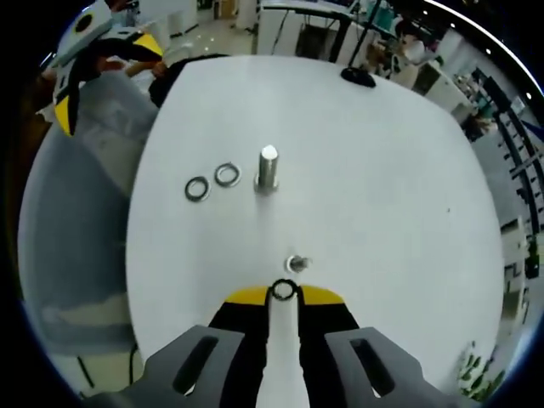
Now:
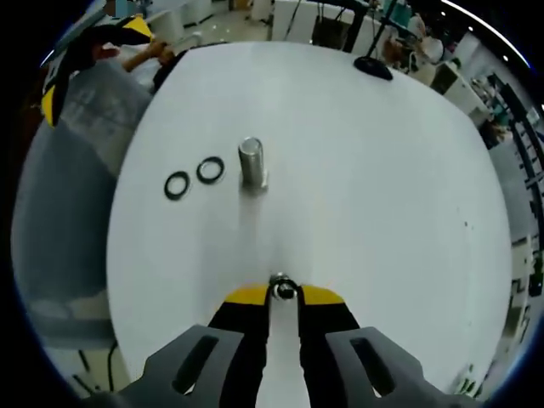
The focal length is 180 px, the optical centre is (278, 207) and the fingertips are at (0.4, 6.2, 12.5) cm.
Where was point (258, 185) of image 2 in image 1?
[271, 189]
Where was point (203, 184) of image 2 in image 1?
[221, 188]
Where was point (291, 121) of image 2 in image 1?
[291, 130]
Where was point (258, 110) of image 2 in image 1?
[261, 121]
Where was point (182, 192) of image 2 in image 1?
[202, 195]
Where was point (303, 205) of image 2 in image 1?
[306, 204]
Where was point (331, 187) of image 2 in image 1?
[329, 188]
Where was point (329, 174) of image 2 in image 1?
[326, 177]
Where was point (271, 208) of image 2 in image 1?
[280, 211]
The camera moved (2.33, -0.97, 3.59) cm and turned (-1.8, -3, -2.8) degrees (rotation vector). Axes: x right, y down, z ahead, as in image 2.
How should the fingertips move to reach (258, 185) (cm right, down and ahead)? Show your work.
Match in image 1: (271, 189)
Lens distortion: small
Corrected for the turn = (271, 189) rotated by (1.8, 3, 2.8) degrees = (281, 183)
Shift in x = 281 - 258 = 23 px
Pixels from centre = 281 - 278 = 3 px
Depth = (focal length · move right - pixels from centre · move ahead) / shift = (180 · 2.33 - 3 · 3.59) / 23 = (419.4 - 10.77) / 23 = 408.63 / 23 = 17.8 cm
Right of the camera = (x - centre x) · depth / focal length = (258 - 278) · 17.8 / 180 = -2.0 cm
Down from the camera = (y - centre y) · depth / focal length = (185 - 207) · 17.8 / 180 = -2.2 cm
Offset = (right, down, depth) - fingertips = (-2.0, -2.2, 17.8) - (0.4, 6.2, 12.5) = (-2.4, -8.4, 5.3) cm
Is that point where the fingertips would close? no
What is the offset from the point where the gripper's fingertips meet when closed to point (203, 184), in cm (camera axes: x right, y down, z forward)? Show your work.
Match in image 1: (221, 188)
Lens distortion: too large to triangulate
Depth by eye ≈ 18.4 cm
Right of the camera ≈ -8.1 cm
Down from the camera ≈ -2.4 cm
Offset = (right, down, depth) - fingertips = (-8.1, -2.4, 18.4) - (0.4, 6.2, 12.5) = (-8.5, -8.6, 5.9) cm
Is that point where the fingertips would close? no
